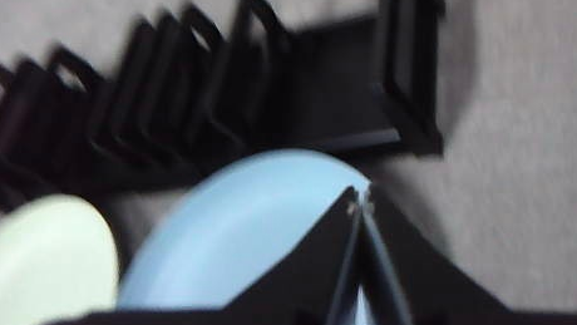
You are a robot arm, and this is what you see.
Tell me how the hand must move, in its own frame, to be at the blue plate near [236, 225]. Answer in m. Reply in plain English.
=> Move the gripper 0.077 meters to the left, 0.131 meters down and 0.180 meters forward.
